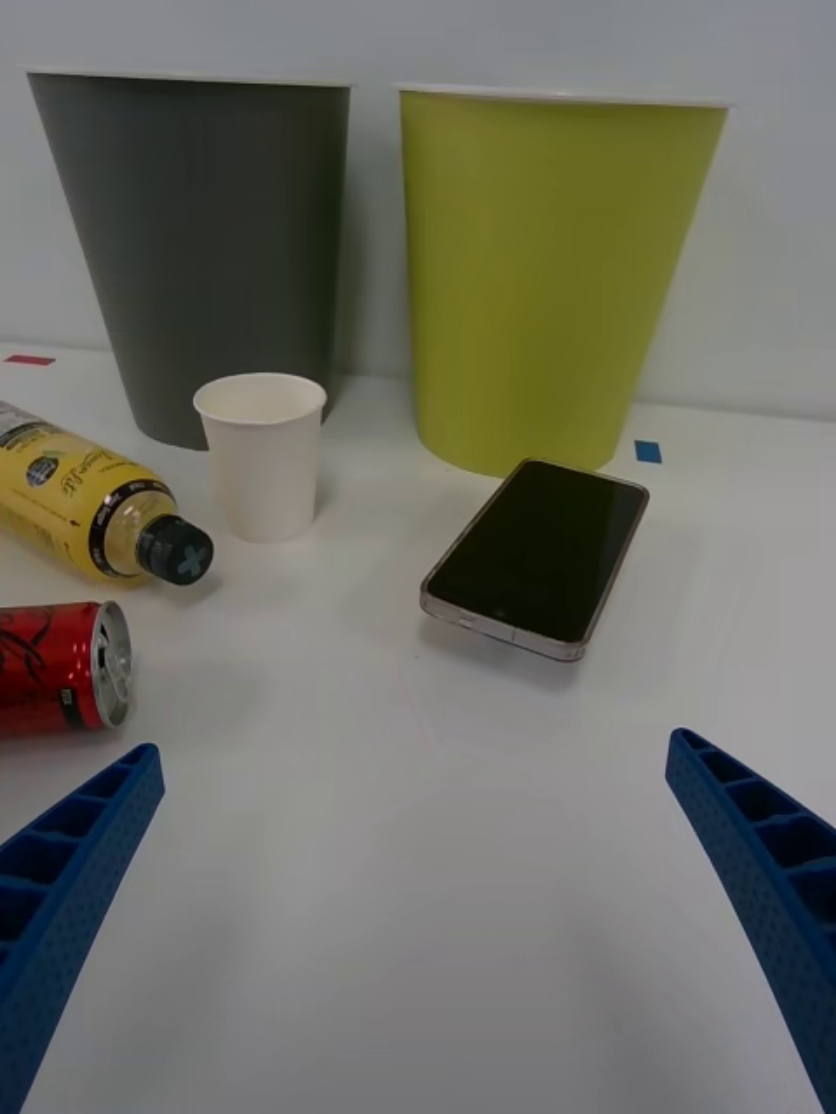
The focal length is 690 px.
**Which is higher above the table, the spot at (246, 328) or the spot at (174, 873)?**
The spot at (246, 328) is higher.

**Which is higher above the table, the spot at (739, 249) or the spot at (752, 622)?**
The spot at (739, 249) is higher.

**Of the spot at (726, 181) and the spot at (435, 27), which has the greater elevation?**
It's the spot at (435, 27).

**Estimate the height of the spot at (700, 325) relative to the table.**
It's 74 mm up.

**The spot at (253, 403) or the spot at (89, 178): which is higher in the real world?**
It's the spot at (89, 178).

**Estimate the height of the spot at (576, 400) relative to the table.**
Its height is 61 mm.

